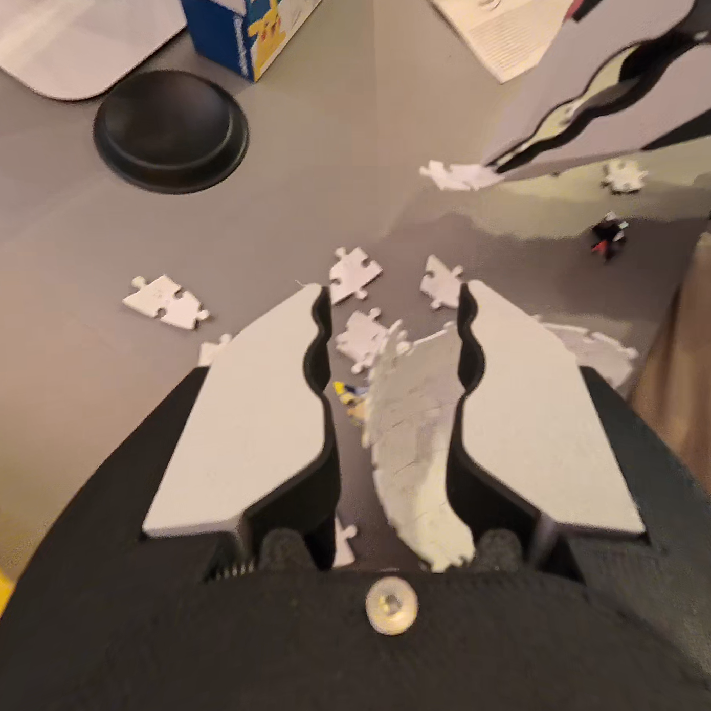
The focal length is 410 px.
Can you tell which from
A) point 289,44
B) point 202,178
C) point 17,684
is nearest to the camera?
point 17,684

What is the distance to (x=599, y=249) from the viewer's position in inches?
11.36

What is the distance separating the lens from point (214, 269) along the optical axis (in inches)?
10.11

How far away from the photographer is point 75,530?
6.7 cm

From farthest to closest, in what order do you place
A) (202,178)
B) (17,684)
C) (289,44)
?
(289,44), (202,178), (17,684)

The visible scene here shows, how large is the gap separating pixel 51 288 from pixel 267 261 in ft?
0.381

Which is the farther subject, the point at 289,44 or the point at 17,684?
the point at 289,44

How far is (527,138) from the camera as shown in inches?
6.63

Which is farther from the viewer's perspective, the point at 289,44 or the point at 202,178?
the point at 289,44

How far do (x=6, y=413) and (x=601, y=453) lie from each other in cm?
27.1

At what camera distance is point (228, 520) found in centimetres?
6.6

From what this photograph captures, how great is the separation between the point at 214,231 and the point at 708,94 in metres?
0.258

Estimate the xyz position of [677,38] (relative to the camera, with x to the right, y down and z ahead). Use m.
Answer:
(0.135, -0.133, 0.148)

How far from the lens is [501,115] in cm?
30.4

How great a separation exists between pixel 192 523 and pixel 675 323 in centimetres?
37.3

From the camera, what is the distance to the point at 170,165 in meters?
0.253

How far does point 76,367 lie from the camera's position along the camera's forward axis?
0.239 meters

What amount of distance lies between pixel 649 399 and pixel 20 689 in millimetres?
357

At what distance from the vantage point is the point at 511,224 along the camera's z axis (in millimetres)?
286

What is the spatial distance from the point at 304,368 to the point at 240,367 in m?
0.014

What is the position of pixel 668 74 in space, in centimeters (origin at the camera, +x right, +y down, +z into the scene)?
(12.4, -11.1, 14.1)

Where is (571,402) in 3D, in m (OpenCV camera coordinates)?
(0.043, 0.009, 0.079)
